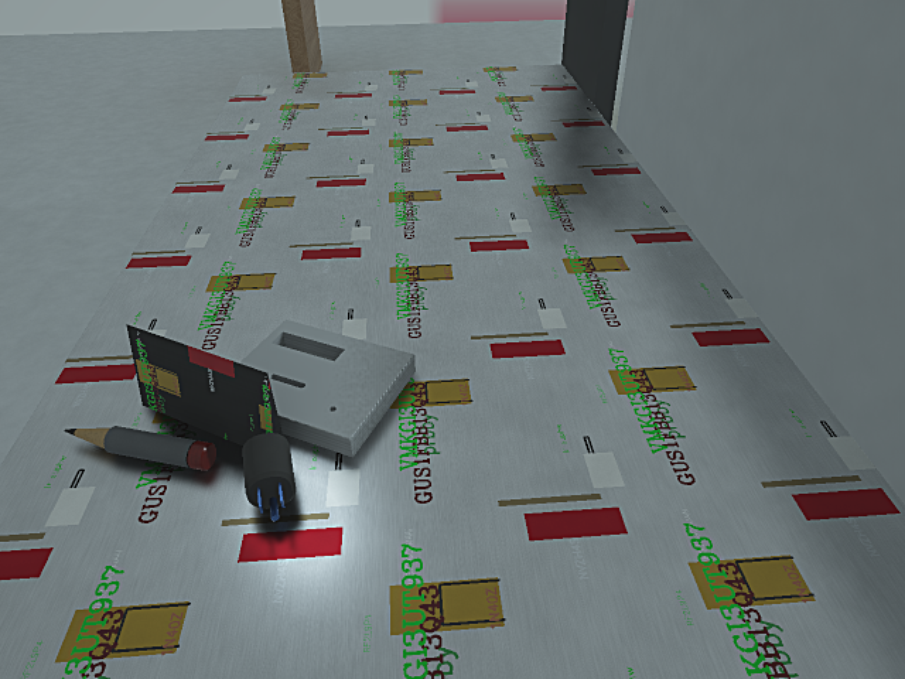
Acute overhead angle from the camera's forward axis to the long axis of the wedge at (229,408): 64°
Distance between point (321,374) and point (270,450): 94 mm
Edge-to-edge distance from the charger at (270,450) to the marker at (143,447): 27 mm
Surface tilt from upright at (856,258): 0°
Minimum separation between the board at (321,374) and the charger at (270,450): 20 mm
